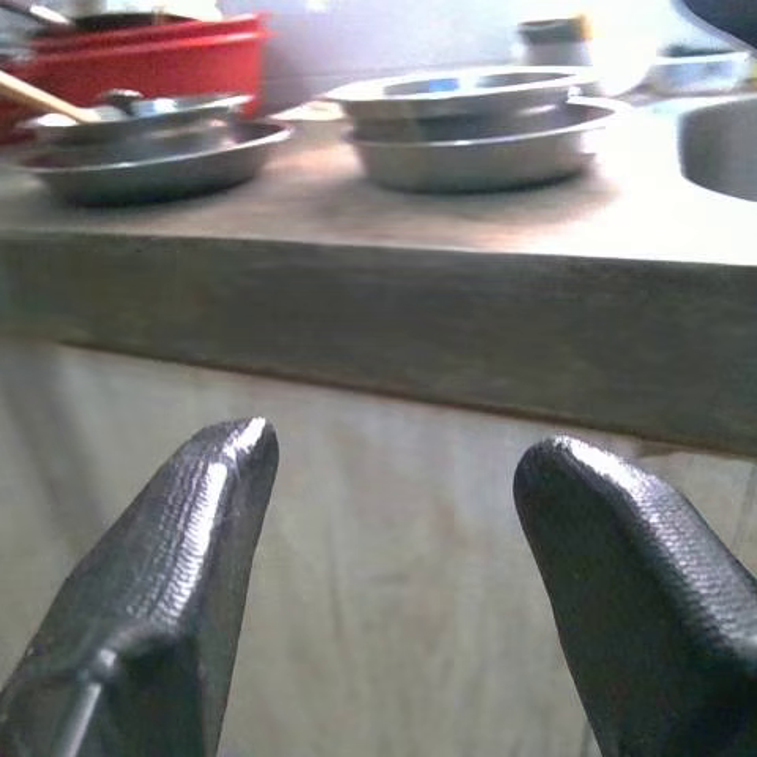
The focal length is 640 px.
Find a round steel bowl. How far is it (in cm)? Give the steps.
Pixel: (505, 161)
Endpoints: (364, 169), (588, 137)
Size in the image = sqrt((588 - 364)**2 + (169 - 137)**2) = 226 px
Actual size ~ 12.2 cm
Depth = focal length * actual size / size in the image = 640 * 12.2 / 226 = 34.5 cm
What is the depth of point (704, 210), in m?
0.290
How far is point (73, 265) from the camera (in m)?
0.375
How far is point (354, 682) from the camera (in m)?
0.513
